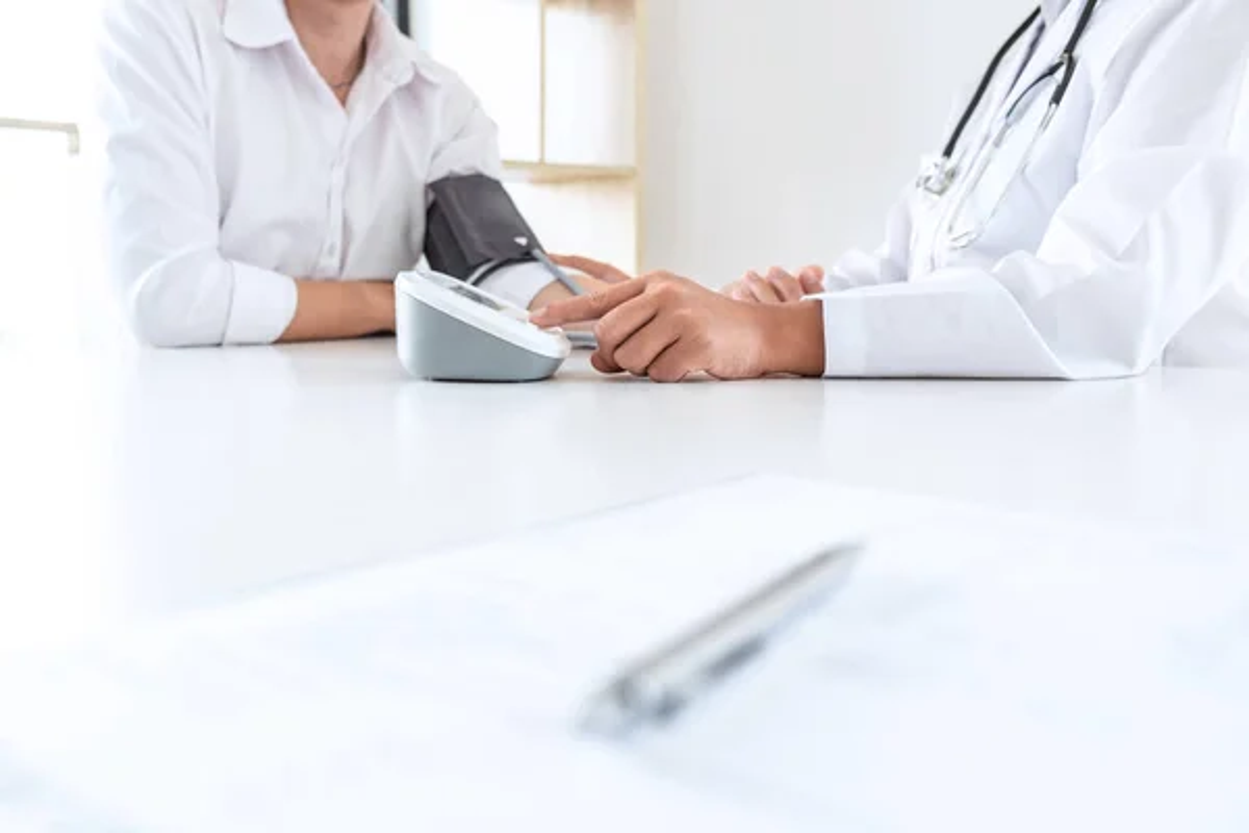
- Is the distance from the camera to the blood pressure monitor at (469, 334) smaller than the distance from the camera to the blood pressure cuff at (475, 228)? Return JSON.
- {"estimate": true}
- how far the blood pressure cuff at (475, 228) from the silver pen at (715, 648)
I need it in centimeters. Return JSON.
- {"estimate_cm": 101.3}
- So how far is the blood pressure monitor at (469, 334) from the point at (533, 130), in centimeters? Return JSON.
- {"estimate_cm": 126.8}
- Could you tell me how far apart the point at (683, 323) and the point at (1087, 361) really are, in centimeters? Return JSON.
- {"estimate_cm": 25.1}
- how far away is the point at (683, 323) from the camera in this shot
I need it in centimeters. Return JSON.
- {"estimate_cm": 106.1}
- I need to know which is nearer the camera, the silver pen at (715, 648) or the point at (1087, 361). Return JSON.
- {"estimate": "silver pen at (715, 648)"}
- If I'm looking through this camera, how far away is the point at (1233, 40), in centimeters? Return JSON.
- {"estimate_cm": 108.4}
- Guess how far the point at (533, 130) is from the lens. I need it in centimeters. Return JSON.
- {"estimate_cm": 227.5}
